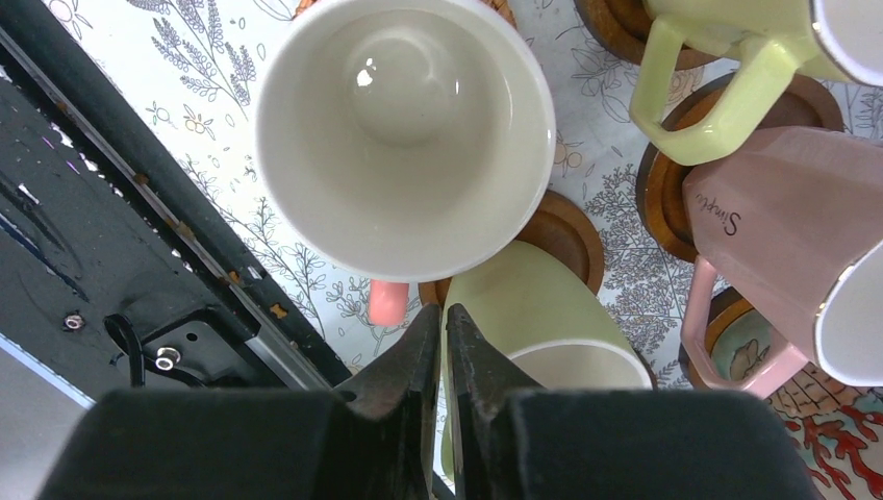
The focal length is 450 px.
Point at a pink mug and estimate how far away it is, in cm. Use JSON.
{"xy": [783, 200], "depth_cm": 17.3}
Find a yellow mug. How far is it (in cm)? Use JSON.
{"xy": [807, 36], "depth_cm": 10.8}
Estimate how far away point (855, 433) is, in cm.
21.3
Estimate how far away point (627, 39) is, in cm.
20.5
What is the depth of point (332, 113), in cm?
17.6
